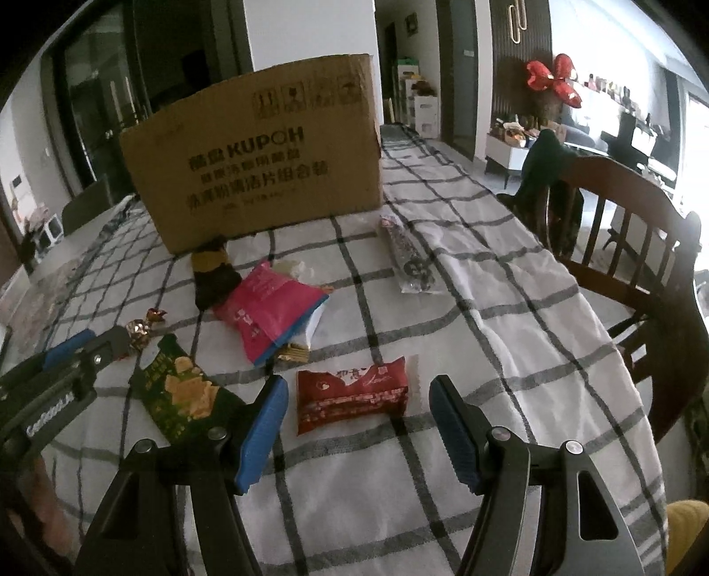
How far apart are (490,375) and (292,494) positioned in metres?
0.111

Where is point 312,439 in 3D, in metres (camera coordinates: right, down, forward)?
(-0.022, 0.063, 0.116)

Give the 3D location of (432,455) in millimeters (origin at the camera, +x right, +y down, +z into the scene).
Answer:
(33, 67, 106)

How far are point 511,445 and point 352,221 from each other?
0.217 m

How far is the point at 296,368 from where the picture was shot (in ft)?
0.472

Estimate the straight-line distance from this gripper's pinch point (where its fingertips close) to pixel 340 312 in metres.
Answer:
0.053

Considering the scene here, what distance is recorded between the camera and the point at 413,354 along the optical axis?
14.3cm

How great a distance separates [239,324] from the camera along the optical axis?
144 mm

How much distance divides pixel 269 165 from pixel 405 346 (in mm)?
177

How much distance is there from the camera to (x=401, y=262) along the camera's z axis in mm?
174

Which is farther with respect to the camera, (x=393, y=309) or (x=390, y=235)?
(x=390, y=235)

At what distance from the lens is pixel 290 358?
14.3 cm

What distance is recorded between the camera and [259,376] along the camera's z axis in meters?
0.142

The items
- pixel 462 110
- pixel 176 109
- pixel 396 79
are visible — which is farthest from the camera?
pixel 396 79

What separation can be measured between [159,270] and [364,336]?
23.0 centimetres

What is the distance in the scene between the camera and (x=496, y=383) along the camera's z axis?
12.0cm

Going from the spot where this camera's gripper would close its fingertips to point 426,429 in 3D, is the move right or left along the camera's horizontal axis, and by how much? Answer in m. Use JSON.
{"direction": "right", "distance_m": 0.030}

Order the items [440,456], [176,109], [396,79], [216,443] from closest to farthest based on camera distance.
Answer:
[216,443] < [440,456] < [176,109] < [396,79]

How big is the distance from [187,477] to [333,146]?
22.7 cm

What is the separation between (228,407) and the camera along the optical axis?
12.3 cm

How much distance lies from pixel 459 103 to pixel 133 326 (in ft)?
11.046

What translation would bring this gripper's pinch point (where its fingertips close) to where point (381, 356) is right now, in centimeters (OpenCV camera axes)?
(1.1, -0.9, 1.6)

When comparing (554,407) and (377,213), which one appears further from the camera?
(377,213)

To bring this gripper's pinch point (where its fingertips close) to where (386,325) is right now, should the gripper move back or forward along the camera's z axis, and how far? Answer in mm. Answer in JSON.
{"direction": "forward", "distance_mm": 29}

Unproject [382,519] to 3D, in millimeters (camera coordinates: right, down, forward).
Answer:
(10, 90, 89)

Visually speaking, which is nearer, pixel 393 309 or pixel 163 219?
pixel 393 309

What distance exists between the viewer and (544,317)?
0.484ft
